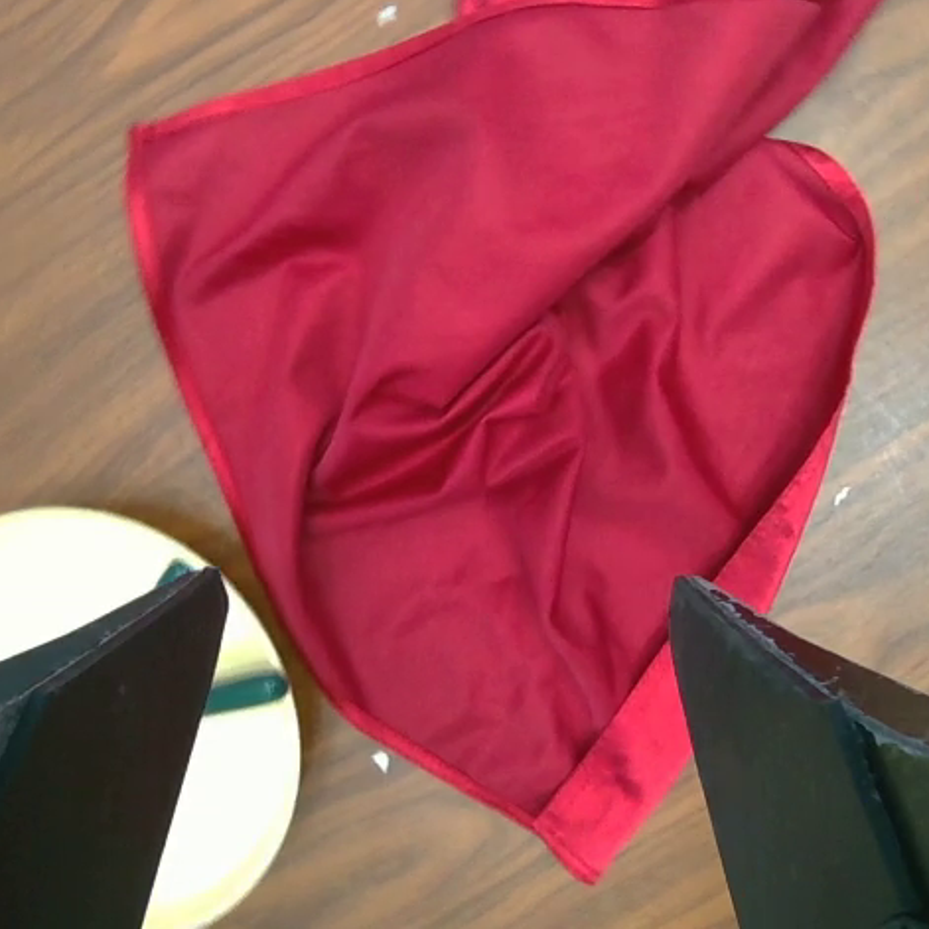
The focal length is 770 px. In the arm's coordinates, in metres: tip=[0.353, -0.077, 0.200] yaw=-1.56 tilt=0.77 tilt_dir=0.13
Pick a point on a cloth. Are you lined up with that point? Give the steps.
Cloth: at (509, 316)
Going straight down, the gripper lands at: (509, 486)
Gap right in the picture ≈ 0.002 m
Gap up in the picture ≈ 0.068 m
Picture right, in the arm's axes = (cos(yaw), sin(yaw)) = (cos(-1.56), sin(-1.56)) = (0.011, -1.000)
Picture up, in the arm's axes = (-sin(yaw), cos(yaw)) = (1.000, 0.011)
Move = gap right × picture right + gap up × picture up = 0.002 × (0.011, -1.000) + 0.068 × (1.000, 0.011) = (0.068, -0.001) m
Target = tip + move = (0.353, -0.077) + (0.068, -0.001) = (0.421, -0.078) m
Distance to move = √(0.068² + (-0.001)²) = 0.068 m
Lined up (within 0.02 m)? 0.068 ≥ 0.02, so no
